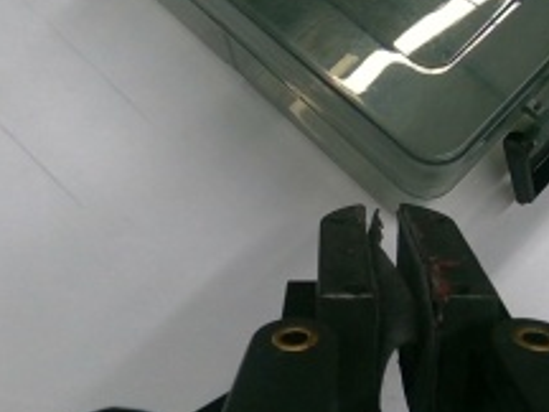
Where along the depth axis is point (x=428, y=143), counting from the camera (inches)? 4.1 in
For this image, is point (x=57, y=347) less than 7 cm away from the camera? no
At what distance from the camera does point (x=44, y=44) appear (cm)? 16.9 cm
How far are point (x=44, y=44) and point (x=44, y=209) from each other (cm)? 5.0 cm
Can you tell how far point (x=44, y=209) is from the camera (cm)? 15.4 cm
